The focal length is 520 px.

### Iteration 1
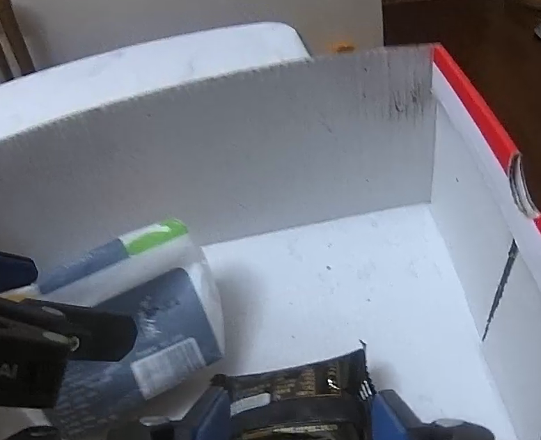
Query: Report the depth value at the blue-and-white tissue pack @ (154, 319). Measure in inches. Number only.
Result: 9.2

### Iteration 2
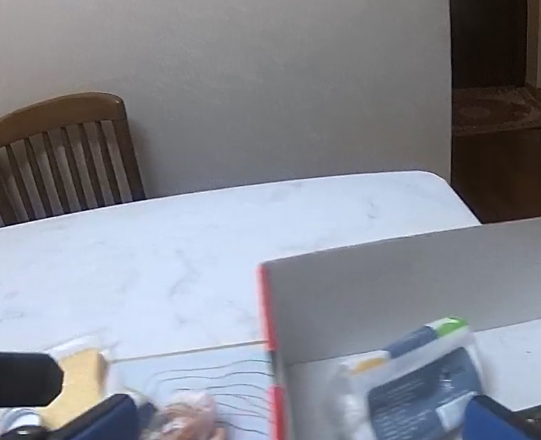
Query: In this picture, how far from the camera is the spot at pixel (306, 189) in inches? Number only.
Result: 26.0

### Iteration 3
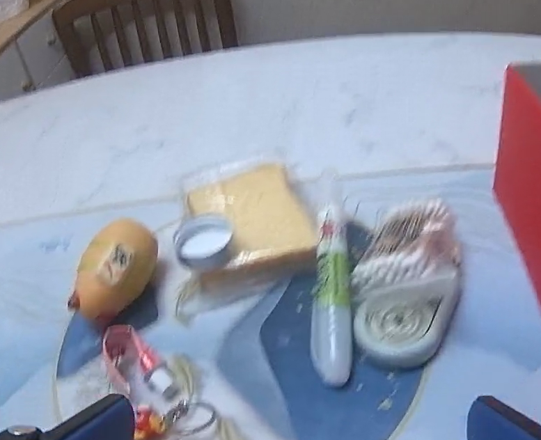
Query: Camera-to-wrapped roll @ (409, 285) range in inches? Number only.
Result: 10.8
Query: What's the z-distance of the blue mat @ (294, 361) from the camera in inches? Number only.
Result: 11.5
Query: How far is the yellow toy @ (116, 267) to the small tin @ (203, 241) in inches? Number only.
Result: 2.3
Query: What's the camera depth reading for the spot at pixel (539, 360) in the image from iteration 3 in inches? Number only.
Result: 10.2

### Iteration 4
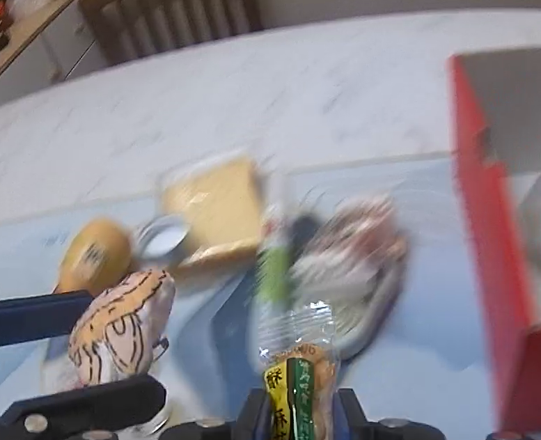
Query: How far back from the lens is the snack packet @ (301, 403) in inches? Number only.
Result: 5.4
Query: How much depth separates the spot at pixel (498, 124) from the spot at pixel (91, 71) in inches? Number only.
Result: 35.8
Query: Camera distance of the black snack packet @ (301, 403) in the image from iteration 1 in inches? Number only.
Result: 7.8
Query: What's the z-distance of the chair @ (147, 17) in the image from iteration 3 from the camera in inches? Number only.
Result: 47.8

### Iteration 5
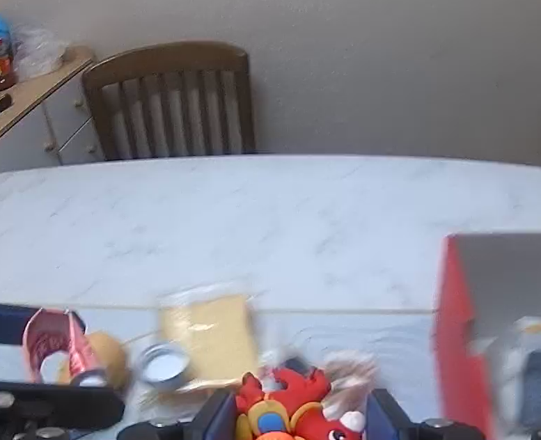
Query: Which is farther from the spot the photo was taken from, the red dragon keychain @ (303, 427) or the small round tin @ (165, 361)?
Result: small round tin
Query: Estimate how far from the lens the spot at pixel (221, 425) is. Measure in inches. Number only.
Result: 4.6
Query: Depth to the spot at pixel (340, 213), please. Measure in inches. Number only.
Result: 22.8
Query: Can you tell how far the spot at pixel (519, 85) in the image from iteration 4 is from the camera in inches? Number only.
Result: 12.1

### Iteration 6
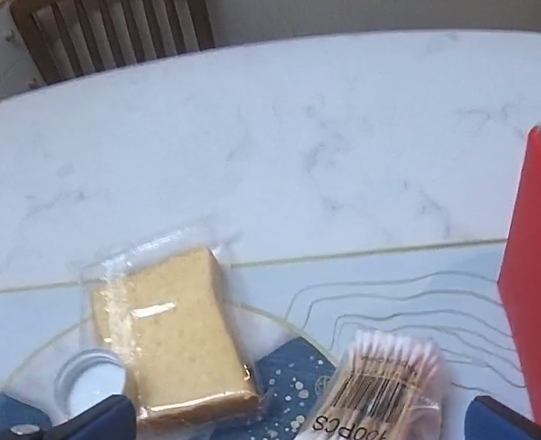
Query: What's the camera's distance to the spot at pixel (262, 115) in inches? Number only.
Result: 16.8
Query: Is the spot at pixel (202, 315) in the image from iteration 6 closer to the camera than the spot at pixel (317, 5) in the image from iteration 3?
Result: yes
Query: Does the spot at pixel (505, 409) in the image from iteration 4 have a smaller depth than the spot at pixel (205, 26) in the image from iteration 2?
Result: yes
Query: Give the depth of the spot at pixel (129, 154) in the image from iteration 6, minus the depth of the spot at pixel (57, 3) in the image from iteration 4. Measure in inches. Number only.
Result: -28.5
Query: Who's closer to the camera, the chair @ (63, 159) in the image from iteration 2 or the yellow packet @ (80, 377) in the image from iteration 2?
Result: yellow packet
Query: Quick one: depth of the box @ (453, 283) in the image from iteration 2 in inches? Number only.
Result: 14.9
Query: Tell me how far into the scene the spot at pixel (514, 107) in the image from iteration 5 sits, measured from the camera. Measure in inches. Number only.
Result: 49.9
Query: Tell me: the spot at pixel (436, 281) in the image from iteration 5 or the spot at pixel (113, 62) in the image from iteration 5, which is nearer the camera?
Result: spot at pixel (436, 281) in the image from iteration 5
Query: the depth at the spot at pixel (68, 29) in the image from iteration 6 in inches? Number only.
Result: 43.3
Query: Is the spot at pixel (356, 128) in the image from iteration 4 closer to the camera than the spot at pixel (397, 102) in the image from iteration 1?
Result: no
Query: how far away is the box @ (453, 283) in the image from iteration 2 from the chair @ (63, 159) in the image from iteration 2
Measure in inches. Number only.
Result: 46.4
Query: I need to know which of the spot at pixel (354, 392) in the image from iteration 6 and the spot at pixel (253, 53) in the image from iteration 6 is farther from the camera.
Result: spot at pixel (253, 53) in the image from iteration 6
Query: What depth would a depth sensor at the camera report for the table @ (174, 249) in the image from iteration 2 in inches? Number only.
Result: 23.3
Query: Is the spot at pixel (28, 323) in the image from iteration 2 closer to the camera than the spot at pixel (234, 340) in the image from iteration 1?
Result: no
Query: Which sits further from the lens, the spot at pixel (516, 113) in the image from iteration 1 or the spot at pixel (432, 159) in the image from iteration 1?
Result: spot at pixel (516, 113) in the image from iteration 1
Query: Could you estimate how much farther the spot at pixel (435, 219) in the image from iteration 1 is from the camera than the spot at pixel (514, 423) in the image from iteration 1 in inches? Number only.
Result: 3.6
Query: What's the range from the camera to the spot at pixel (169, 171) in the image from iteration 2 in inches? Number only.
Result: 54.7
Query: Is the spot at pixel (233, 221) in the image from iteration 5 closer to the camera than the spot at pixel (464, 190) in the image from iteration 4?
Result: no
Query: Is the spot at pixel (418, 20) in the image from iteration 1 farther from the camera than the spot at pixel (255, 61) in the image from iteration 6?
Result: yes
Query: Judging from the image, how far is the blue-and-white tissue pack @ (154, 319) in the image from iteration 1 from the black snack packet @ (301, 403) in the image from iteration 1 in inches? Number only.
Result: 3.2
